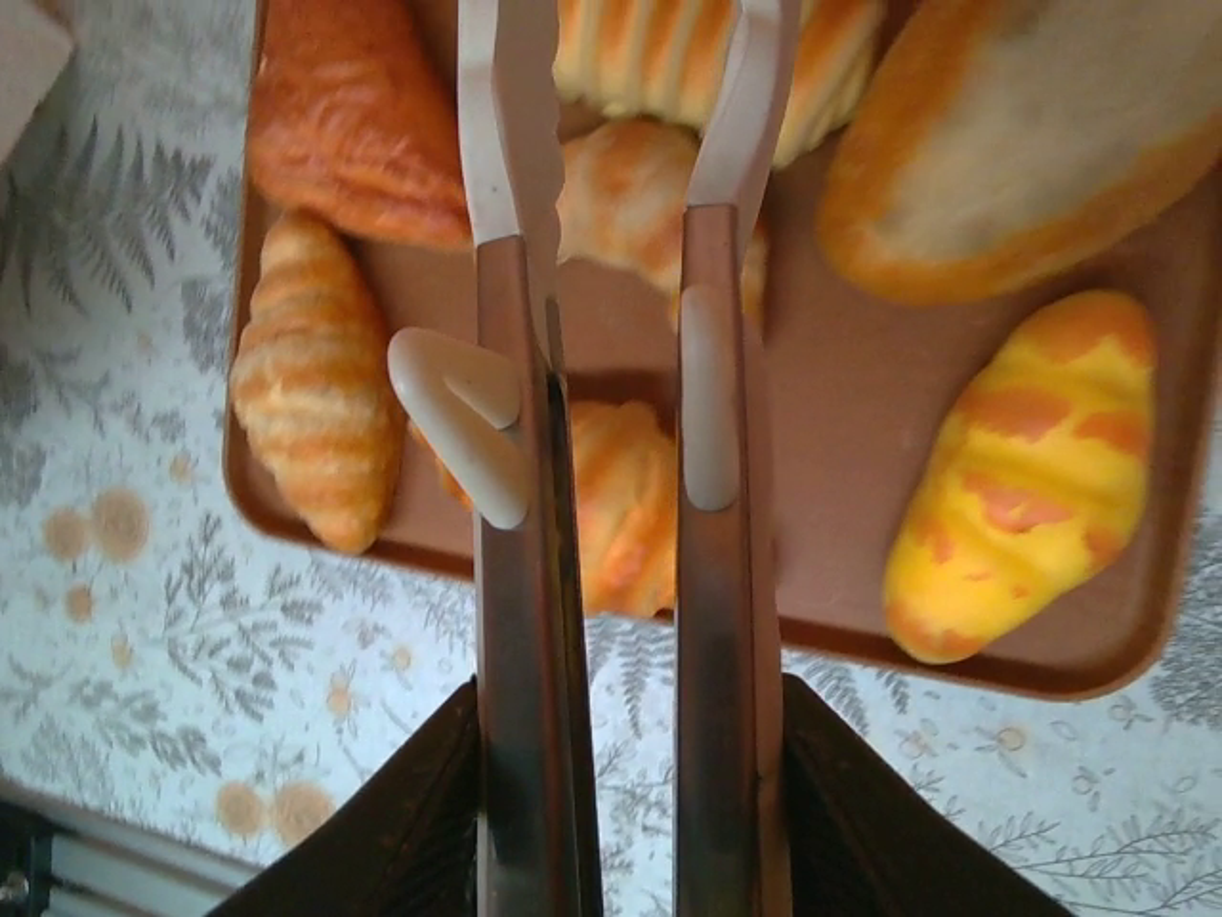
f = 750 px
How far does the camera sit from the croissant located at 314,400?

About 28.7 cm from the camera.

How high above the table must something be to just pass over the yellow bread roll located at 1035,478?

Its top is 4.2 cm up.

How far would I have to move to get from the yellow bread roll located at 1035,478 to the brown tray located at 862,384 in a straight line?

Roughly 6.8 cm.

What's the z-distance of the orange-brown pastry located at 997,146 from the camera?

Roughly 20.0 cm from the viewpoint.

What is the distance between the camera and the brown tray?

Roughly 26.5 cm.

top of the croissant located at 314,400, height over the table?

Its top is 5.2 cm up.

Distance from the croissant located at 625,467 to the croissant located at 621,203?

Just about 8.7 cm.

